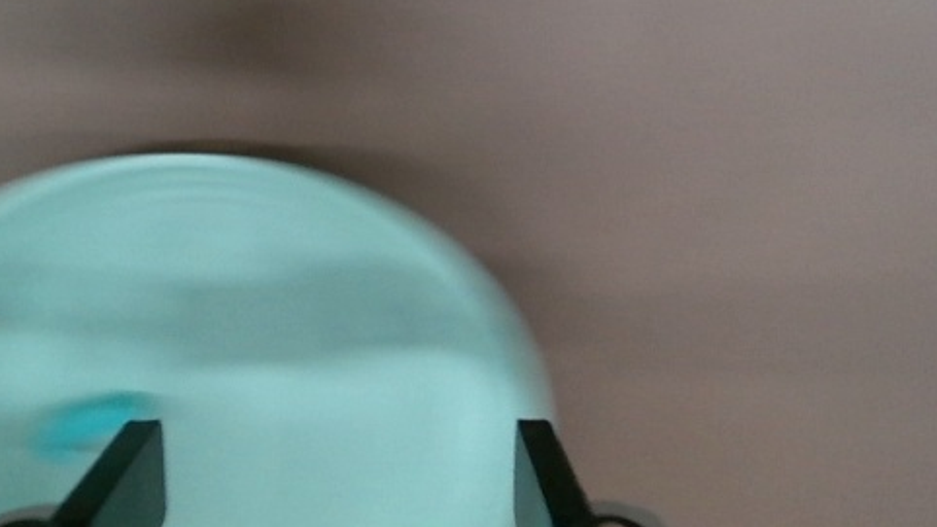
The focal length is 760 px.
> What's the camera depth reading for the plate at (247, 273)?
Close to 22.1 centimetres.
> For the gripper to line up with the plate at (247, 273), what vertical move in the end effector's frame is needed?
Around 2.5 centimetres up, I think.
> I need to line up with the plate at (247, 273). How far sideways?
3.0 centimetres left.
